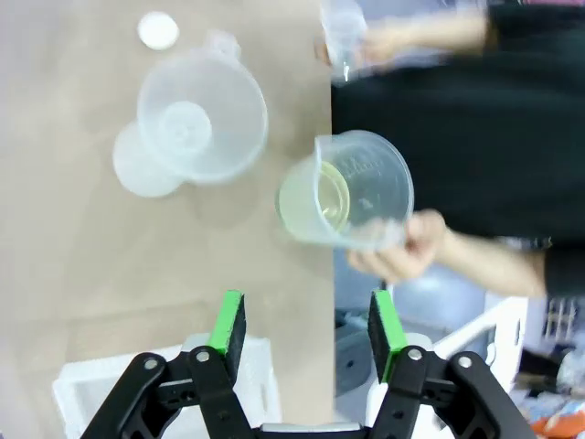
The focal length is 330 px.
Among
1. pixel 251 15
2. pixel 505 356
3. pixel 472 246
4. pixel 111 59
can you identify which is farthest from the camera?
pixel 505 356

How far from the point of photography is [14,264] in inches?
11.71

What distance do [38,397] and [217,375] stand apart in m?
0.42

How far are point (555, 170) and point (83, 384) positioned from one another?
2.287 feet

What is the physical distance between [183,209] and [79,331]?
21.8cm

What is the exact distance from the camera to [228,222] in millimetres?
470

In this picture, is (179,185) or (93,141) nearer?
(93,141)

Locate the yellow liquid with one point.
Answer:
(302, 204)

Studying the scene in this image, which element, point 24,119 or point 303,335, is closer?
point 24,119

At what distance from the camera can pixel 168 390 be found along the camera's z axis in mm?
89

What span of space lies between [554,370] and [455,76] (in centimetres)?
302.2

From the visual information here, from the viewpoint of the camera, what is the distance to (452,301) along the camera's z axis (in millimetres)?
2460

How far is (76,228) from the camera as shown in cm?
34.8

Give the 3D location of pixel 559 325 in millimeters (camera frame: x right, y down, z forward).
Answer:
(3438, 1308, 3154)

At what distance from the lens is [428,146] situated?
1.538 ft

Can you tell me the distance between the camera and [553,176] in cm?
34.7

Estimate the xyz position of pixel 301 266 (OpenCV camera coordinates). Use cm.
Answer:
(1.0, 7.0, 54.5)

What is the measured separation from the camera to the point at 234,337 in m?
0.12
